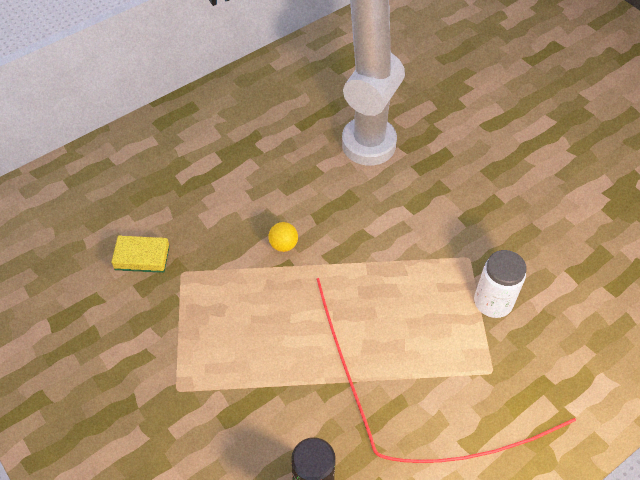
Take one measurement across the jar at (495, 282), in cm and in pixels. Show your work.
Actual size ≈ 6.9 cm
Endpoints: (480, 277), (519, 290)
Apparent size = √((519 - 480)² + (290 - 277)²) = 41 px
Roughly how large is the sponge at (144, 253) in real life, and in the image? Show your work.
Actual size ≈ 10.0 cm
Endpoints: (114, 252), (167, 255)
Apparent size = √((167 - 114)² + (255 - 252)²) = 53 px
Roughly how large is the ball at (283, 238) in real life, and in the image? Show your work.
Actual size ≈ 5.5 cm
Endpoints: (283, 222), (283, 251)
Apparent size = 251 - 222 = 29 px
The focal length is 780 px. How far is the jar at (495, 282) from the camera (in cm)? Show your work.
Depth = focal length · actual size / apparent size = 780 · 6.9 / 41 = 131.3 cm
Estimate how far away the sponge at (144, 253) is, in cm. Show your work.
Depth = focal length · actual size / apparent size = 780 · 10.0 / 53 = 147.2 cm
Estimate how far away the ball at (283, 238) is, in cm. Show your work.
Depth = focal length · actual size / apparent size = 780 · 5.5 / 29 = 147.9 cm
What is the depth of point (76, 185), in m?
1.606
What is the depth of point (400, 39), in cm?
185.8
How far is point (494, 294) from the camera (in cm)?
137.1
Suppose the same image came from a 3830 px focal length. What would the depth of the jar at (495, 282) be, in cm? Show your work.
Depth = focal length · actual size / apparent size = 3830 · 6.9 / 41 = 644.6 cm
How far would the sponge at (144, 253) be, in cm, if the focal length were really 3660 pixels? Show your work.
Depth = focal length · actual size / apparent size = 3660 · 10.0 / 53 = 690.6 cm
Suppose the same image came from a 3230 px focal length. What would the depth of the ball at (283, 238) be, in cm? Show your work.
Depth = focal length · actual size / apparent size = 3230 · 5.5 / 29 = 612.6 cm
